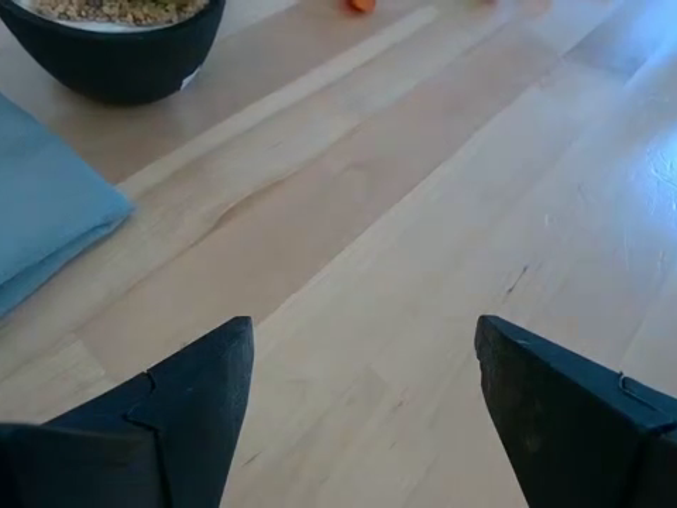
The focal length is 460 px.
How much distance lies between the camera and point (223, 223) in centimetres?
22.3

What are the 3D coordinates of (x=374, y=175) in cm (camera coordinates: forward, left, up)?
(26.5, -2.0, 4.5)

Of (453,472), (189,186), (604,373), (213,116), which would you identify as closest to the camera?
(604,373)

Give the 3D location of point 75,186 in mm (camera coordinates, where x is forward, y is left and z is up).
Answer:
(196, 117, 30)

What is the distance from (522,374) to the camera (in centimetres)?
8.3

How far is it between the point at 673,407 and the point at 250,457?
156 millimetres

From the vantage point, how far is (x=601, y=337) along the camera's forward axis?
260mm

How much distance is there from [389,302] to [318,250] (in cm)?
4.5

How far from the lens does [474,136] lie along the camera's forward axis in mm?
303

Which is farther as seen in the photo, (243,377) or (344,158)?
(344,158)

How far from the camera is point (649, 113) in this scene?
371mm

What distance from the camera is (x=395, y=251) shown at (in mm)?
246

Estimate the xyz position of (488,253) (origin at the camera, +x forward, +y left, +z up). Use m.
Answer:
(0.263, -0.084, 0.000)

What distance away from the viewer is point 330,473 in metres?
0.188

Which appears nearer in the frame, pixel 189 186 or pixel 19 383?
pixel 19 383

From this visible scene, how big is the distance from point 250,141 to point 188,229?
0.211 ft

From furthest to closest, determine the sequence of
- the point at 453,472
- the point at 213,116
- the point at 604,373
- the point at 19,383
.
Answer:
the point at 213,116 → the point at 453,472 → the point at 19,383 → the point at 604,373

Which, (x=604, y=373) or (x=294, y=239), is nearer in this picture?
(x=604, y=373)

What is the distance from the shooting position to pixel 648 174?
1.102 feet

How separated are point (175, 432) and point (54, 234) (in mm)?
152

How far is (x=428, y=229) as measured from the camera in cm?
25.9

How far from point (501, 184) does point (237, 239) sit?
170mm
